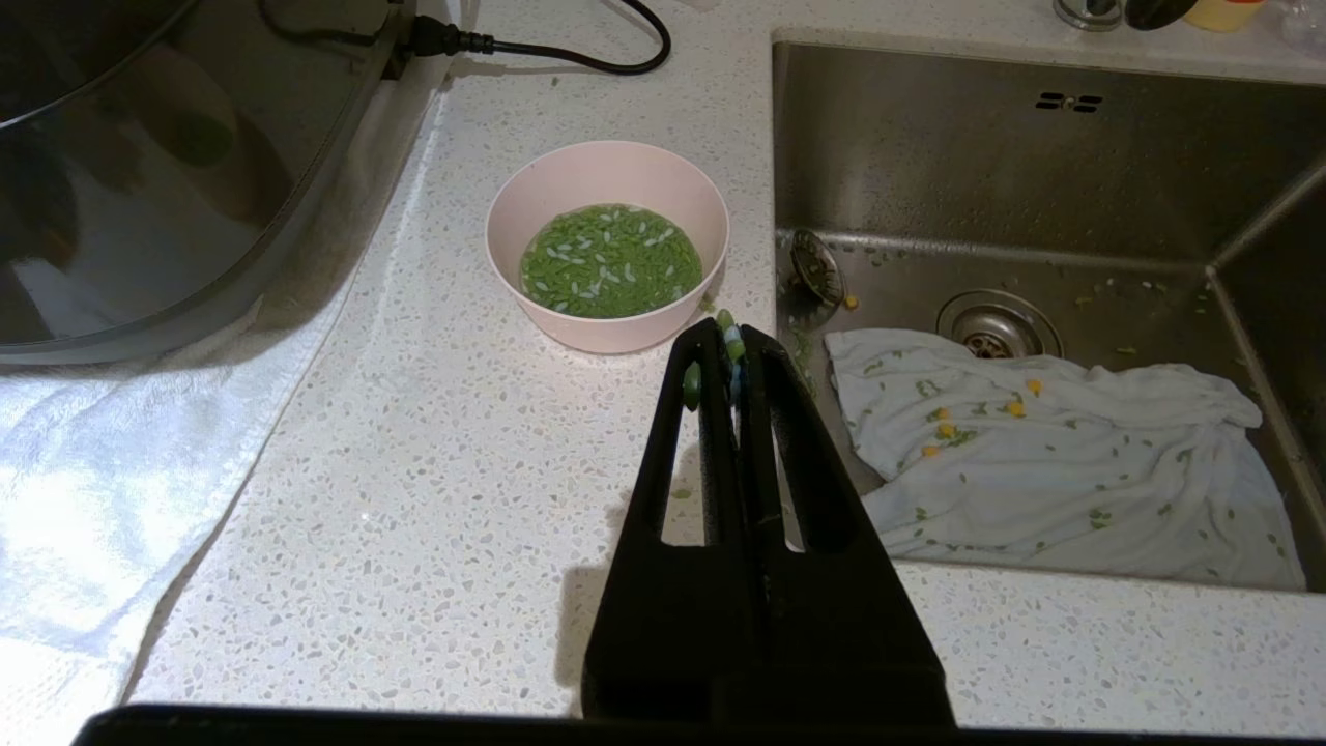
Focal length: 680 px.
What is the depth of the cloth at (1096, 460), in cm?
58.0
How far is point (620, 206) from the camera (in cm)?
38.5
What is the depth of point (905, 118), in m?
0.561
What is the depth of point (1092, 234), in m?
0.644
